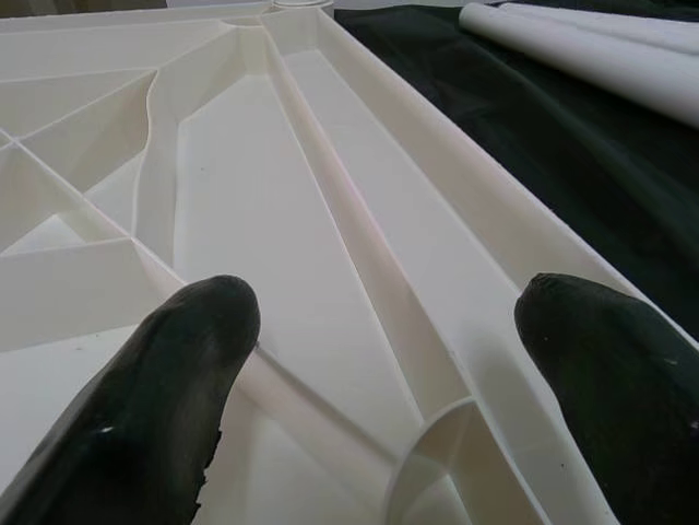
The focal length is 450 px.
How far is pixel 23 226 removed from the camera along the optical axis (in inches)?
6.59

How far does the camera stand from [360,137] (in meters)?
0.236

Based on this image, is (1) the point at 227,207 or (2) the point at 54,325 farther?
(1) the point at 227,207

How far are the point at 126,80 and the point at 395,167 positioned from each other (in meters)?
0.141

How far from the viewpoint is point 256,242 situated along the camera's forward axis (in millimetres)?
172

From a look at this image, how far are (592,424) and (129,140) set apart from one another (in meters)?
0.224

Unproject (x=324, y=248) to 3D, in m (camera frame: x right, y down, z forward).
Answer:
(-0.011, -0.005, 0.169)

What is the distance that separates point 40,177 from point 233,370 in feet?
0.447

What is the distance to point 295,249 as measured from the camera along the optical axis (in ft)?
0.554

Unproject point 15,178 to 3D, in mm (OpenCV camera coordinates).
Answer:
(-127, -31, 165)

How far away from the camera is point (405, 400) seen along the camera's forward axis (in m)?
0.118

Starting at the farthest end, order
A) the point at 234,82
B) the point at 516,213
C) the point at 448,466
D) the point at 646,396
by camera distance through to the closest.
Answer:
the point at 234,82 → the point at 516,213 → the point at 448,466 → the point at 646,396

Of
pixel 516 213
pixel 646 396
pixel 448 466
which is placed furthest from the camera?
pixel 516 213

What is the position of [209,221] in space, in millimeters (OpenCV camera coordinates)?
(-59, -16, 181)

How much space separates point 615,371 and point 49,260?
0.140 meters

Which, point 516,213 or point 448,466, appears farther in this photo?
point 516,213

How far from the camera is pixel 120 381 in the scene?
0.199 feet

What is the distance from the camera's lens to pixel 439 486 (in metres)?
0.102

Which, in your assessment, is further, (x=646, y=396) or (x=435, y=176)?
(x=435, y=176)

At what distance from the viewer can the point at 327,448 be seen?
4.21 inches

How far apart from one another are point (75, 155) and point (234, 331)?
151mm

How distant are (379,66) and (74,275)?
202 millimetres

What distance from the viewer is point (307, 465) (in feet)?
0.348
